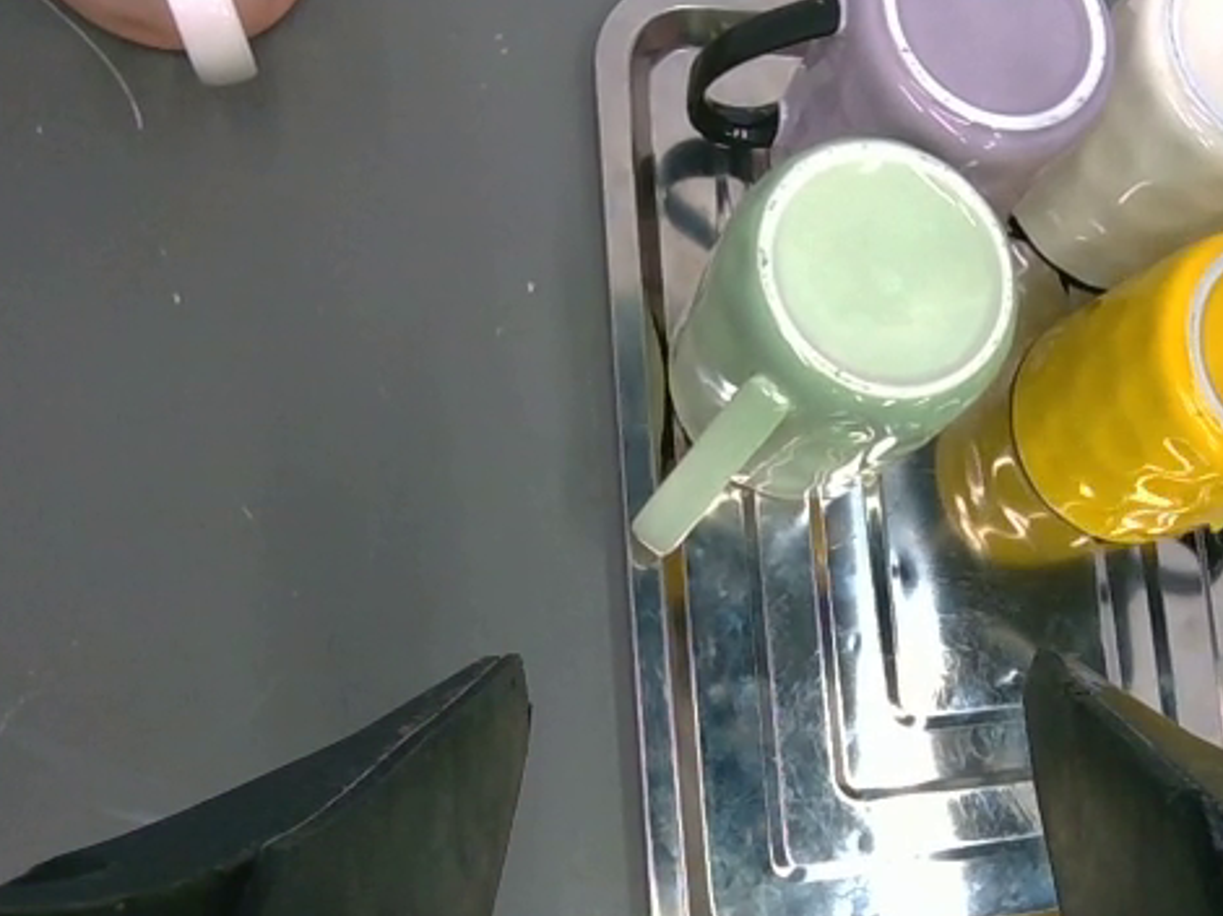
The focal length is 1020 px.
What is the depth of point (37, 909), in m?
0.06
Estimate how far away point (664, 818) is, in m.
0.31
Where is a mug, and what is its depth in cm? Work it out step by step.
Location: (964, 42)
Edge pixels: (772, 10), (1104, 90)
Size in pixels = √((1104 - 772)² + (90 - 10)²) = 342 px
Actual size ≈ 9.8 cm
Depth = focal length · actual size / size in pixels = 1020 · 9.8 / 342 = 29.2 cm
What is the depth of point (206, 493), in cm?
29.8
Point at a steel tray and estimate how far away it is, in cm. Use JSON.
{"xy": [846, 860], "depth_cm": 33.0}
